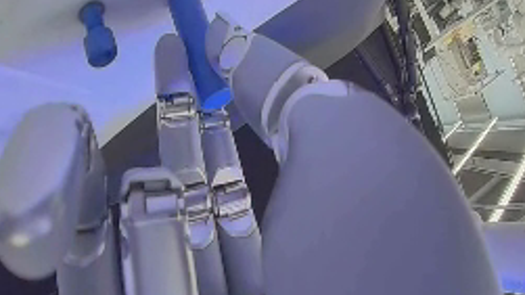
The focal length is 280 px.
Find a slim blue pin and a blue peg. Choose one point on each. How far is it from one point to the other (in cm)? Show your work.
Slim blue pin: pixel (195, 44), depth ≈ 12.6 cm
Blue peg: pixel (97, 32), depth ≈ 9.7 cm
Offset in the image plane ≈ 3.4 cm
Depth offset = 12.6 - 9.7 = 2.9 cm
Distance = √(offset in the image plane² + depth offset²) = √(3.4² + 2.9²) = 4.5 cm
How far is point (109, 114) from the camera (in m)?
0.200
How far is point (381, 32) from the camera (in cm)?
74.0
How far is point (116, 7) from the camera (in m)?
0.112
